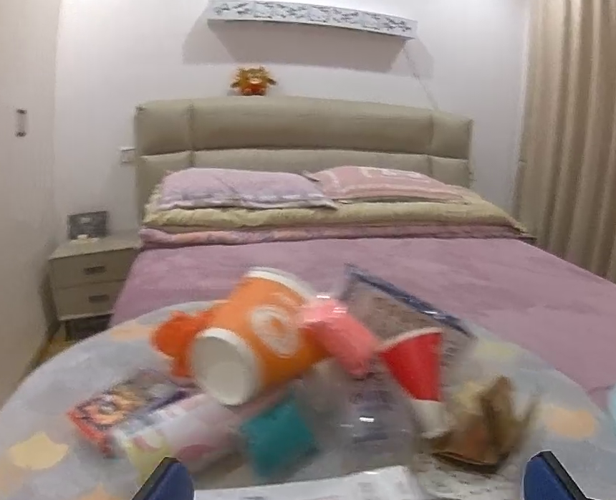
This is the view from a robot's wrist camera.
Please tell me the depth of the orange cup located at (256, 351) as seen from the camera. About 0.9 ft
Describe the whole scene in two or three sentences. A bedroom has a bed with a padded headboard, a purple cover and pillows, with a nightstand to its left and beige curtains on the right. In the foreground, a rounded surface with a patterned cover holds a pile of mixed items, including an orange paper cup, a red and white cup, crumpled brown material and plastic packaging. Two dark gripper tips show at the bottom edge.
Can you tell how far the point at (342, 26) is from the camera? About 7.6 ft
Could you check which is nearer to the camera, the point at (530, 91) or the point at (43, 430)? The point at (43, 430)
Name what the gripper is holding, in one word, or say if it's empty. Nothing
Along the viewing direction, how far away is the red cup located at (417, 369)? About 1.0 ft
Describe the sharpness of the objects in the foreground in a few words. Blurry, as if from motion
